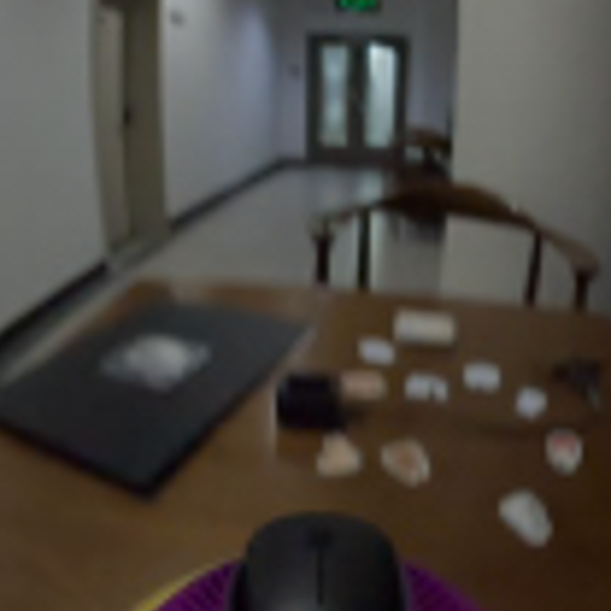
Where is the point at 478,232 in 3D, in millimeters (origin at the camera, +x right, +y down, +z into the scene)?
(600, -271, 1724)

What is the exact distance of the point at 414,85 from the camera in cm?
617.8

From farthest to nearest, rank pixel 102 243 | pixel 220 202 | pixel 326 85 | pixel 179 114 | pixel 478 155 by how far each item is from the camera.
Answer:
pixel 326 85
pixel 220 202
pixel 179 114
pixel 102 243
pixel 478 155

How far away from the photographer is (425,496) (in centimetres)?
34.0

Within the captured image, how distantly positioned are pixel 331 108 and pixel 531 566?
6904 mm

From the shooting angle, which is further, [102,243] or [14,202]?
[102,243]

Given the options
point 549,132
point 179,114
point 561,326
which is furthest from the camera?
point 179,114

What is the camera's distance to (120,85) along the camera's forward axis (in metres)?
3.27

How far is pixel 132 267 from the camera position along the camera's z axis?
3236mm

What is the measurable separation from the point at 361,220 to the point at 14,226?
1.72 m

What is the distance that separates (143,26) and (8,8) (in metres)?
1.58

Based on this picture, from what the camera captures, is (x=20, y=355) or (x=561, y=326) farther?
(x=20, y=355)

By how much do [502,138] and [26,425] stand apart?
1.53 metres

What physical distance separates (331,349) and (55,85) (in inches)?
96.62

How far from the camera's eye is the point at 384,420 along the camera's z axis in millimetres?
428

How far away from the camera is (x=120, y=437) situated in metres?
0.38

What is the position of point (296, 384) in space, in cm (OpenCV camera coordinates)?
(-0.7, 6.4, 42.0)

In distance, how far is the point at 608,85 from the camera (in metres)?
1.19

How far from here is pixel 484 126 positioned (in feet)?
5.05

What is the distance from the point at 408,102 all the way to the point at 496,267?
5.33m

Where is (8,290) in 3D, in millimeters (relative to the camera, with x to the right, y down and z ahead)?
(-1398, -116, 2145)

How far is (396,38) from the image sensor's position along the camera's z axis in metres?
6.03

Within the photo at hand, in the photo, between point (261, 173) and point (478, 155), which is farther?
point (261, 173)
